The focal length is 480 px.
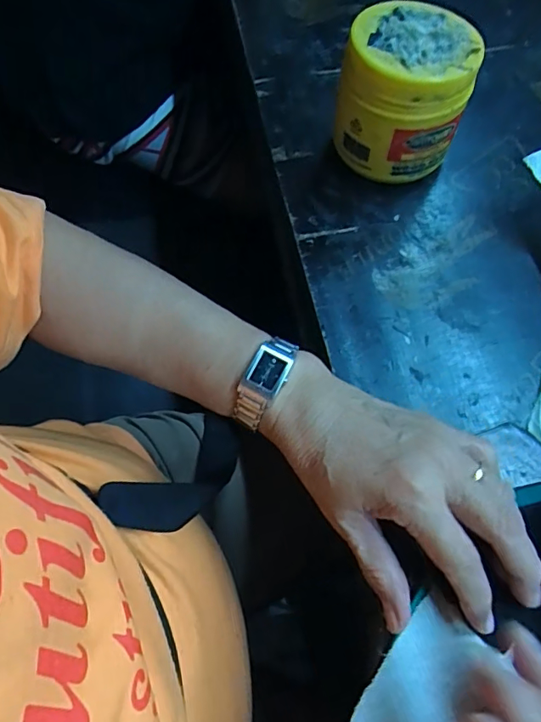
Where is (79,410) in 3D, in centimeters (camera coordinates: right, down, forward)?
(-17.4, 4.5, 44.3)

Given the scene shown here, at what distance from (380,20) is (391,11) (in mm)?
14

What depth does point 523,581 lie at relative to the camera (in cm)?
23.4

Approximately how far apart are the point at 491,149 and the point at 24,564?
1.426 ft

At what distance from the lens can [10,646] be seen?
16.0cm

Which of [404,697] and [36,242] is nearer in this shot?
[404,697]

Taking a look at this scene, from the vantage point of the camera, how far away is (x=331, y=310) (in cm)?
35.1

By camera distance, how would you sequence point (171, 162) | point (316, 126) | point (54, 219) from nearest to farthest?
point (54, 219) < point (316, 126) < point (171, 162)

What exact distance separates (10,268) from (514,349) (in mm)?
321

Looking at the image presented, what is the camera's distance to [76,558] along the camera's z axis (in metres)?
0.202

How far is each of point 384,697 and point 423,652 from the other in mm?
29

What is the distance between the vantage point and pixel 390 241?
0.374 m

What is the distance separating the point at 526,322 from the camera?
0.346 meters

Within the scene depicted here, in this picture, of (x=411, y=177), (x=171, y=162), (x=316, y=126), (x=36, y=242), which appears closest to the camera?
(x=36, y=242)

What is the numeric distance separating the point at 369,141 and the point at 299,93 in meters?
0.113

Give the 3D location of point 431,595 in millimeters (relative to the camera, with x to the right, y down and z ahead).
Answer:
(86, 125, 259)

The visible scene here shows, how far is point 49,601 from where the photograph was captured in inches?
7.08

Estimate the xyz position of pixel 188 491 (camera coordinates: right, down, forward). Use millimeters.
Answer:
(-56, 89, 332)

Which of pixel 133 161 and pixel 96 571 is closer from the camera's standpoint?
pixel 96 571

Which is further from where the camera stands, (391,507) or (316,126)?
(316,126)

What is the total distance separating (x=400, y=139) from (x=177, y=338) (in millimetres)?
216

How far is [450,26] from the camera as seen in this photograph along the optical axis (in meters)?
0.326

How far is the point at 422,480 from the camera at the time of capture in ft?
0.760
